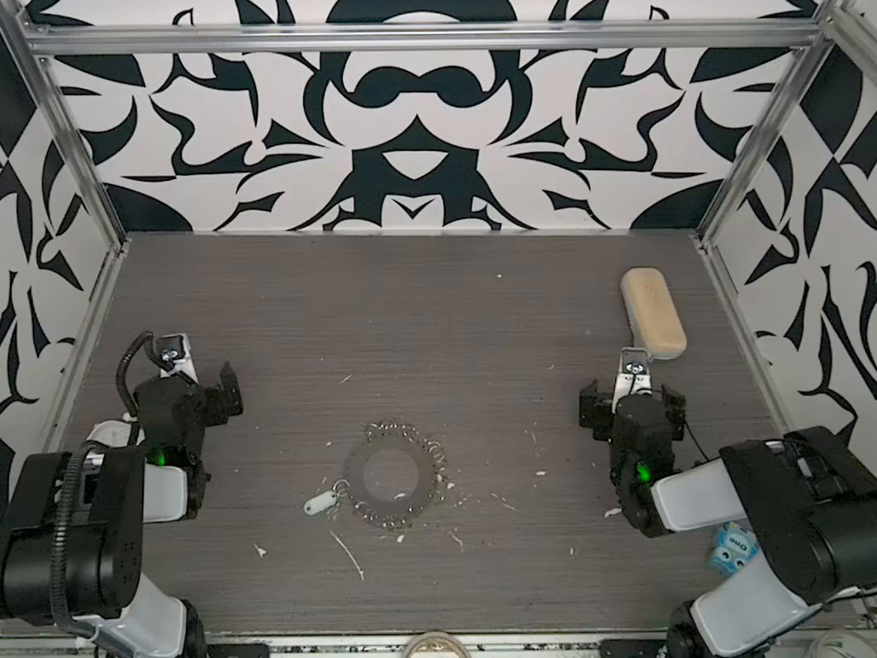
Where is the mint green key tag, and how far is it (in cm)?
(315, 504), 89.2 cm
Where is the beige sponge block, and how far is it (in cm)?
(656, 325), 105.9 cm
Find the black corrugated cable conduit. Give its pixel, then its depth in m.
(59, 522), 0.431 m
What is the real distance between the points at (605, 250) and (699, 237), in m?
0.191
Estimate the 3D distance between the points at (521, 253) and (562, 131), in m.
0.258
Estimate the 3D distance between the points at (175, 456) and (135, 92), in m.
0.615
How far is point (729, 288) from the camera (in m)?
1.210
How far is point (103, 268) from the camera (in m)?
1.244
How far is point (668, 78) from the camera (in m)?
1.027
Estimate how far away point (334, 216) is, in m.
1.243
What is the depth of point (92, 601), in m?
0.458
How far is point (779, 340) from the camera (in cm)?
106.8
